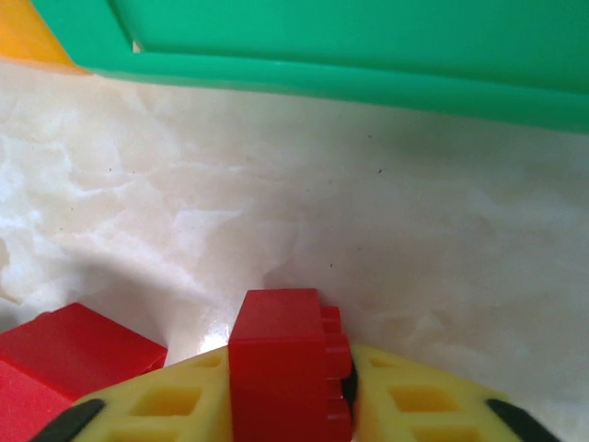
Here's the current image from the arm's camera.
The pale marbled table at pixel column 414, row 231 lies at roughly 9 cm from the camera.
Seen from the camera, the green plastic bin at pixel column 368, row 55 lies at a depth of 6 cm.
The camera sees pixel column 204, row 366 at a depth of 8 cm.
